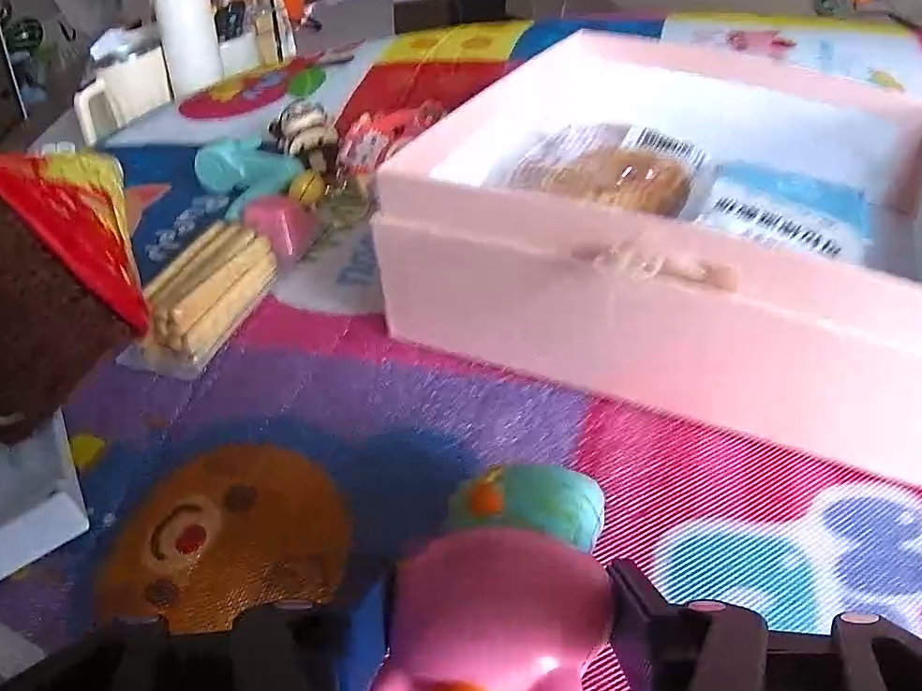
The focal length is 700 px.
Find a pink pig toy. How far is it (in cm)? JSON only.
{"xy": [499, 614], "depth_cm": 11.0}
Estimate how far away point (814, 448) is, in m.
0.20
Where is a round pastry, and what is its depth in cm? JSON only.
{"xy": [630, 179], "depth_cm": 25.9}
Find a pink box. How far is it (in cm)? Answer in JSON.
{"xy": [869, 364], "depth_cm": 17.1}
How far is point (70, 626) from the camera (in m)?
0.17
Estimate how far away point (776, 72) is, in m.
0.29
